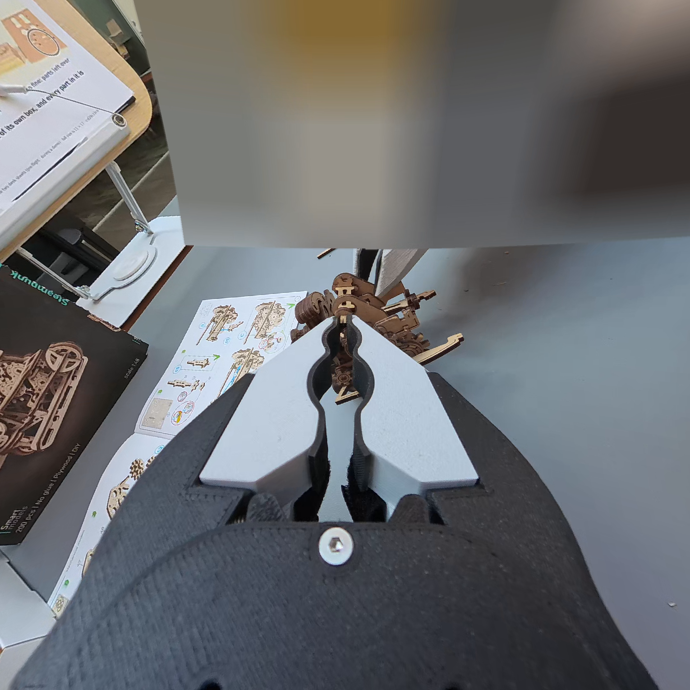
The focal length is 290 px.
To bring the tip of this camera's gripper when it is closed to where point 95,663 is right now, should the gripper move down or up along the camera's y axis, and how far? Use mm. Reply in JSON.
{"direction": "down", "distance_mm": 57}

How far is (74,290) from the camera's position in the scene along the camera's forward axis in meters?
0.392

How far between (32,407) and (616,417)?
1.358ft

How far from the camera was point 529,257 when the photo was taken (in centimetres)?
21.2

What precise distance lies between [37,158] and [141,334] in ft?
0.630

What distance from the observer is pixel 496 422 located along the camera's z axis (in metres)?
0.167

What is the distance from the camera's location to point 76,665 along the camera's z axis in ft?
0.127

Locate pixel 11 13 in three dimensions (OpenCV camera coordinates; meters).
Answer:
(-0.320, -0.317, 0.277)

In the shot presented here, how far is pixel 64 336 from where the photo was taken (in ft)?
0.841

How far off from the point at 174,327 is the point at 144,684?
34.5cm

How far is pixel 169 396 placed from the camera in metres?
0.272

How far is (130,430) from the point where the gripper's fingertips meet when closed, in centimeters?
25.2

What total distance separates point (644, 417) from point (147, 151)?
5.525 meters

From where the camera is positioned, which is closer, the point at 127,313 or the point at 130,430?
the point at 130,430

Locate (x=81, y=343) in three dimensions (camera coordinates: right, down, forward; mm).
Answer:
(-244, -1, 267)

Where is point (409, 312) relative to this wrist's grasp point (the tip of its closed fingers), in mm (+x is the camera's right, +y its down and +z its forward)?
(37, -4, 11)

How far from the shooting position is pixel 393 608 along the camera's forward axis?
43 millimetres

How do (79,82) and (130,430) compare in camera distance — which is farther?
(79,82)

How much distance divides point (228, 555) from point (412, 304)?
5.72 inches

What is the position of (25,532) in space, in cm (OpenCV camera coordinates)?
(-27.7, 16.3, 25.2)

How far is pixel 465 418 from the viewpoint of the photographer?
0.260 ft

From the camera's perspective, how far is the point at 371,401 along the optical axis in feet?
0.277

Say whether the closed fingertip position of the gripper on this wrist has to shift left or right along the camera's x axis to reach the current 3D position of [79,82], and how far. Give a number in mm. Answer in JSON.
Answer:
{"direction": "left", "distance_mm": 281}

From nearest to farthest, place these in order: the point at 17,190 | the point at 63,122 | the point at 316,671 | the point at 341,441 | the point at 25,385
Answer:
the point at 316,671
the point at 341,441
the point at 25,385
the point at 17,190
the point at 63,122

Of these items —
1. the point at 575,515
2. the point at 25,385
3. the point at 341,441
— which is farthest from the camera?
the point at 25,385

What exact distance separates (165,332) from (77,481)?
15.9 centimetres
